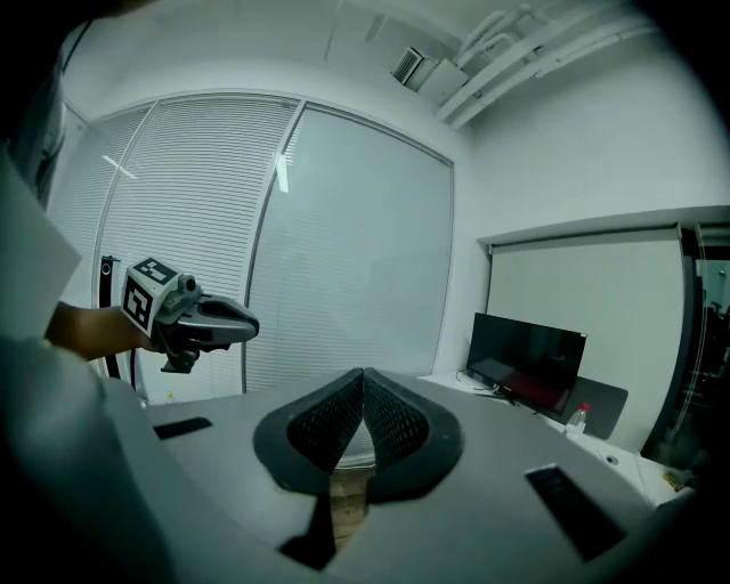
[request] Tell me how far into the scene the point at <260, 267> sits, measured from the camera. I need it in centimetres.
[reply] about 75.0 cm
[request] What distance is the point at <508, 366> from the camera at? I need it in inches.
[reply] about 27.4 in
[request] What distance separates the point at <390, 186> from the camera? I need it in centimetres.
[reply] about 96.0 cm
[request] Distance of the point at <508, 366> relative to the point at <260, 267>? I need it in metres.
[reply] about 1.343 m
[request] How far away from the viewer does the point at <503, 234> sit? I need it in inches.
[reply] about 39.0 in
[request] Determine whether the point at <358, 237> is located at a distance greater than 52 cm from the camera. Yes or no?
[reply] yes
